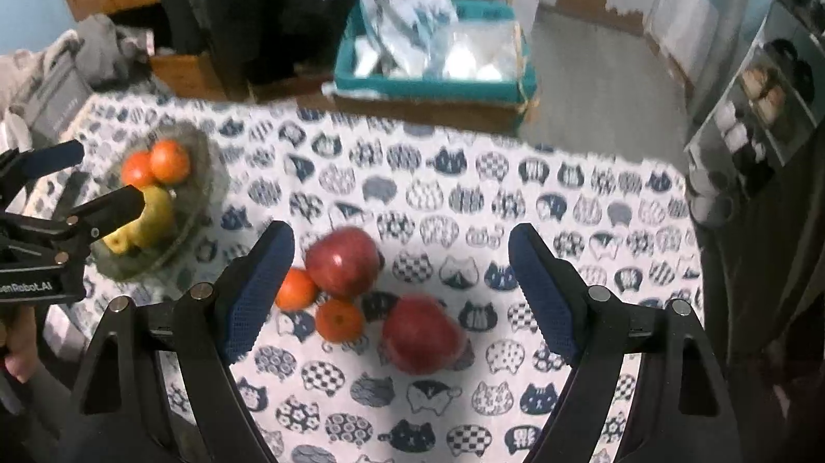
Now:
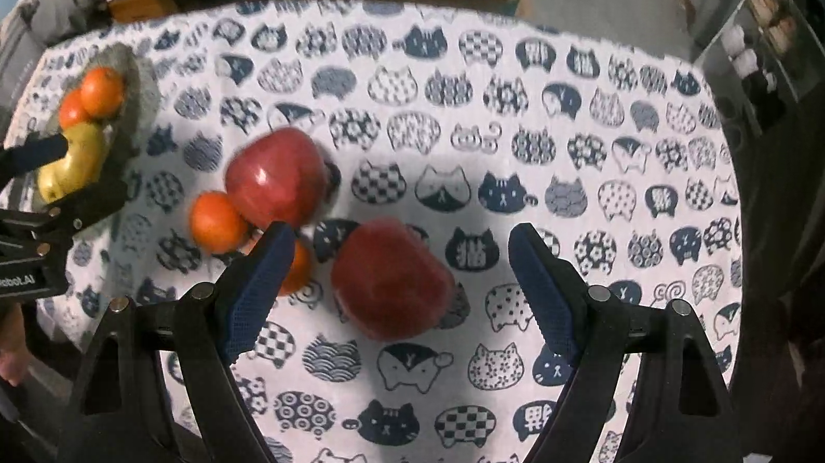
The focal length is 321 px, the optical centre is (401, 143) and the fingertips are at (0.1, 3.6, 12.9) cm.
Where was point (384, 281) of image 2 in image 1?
[415, 334]
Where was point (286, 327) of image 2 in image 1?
[338, 367]
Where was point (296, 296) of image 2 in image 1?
[347, 345]
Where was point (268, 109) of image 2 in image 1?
[328, 205]
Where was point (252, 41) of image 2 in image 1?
[312, 145]
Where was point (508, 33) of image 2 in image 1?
[513, 154]
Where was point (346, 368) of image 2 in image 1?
[383, 396]
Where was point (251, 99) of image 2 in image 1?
[314, 196]
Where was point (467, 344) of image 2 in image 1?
[471, 382]
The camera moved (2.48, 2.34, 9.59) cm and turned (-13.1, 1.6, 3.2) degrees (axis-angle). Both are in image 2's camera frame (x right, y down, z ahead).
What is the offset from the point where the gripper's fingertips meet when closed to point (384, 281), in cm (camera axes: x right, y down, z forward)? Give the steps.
In image 1: (415, 334)
Lens distortion: too large to triangulate
Estimated depth ≈ 15.2 cm
Right of the camera ≈ -0.8 cm
Down from the camera ≈ 7.0 cm
Offset = (right, down, depth) - fingertips = (-0.8, 7.0, 15.2) - (0.1, 3.6, 12.9) = (-0.9, 3.4, 2.3) cm
Is that point where the fingertips would close? no
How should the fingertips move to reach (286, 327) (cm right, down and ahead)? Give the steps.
In image 1: (338, 367)
Lens distortion: too large to triangulate
Estimated depth ≈ 18.8 cm
Right of the camera ≈ -8.1 cm
Down from the camera ≈ 13.0 cm
Offset = (right, down, depth) - fingertips = (-8.1, 13.0, 18.8) - (0.1, 3.6, 12.9) = (-8.2, 9.4, 5.9) cm
Is that point where the fingertips would close? no
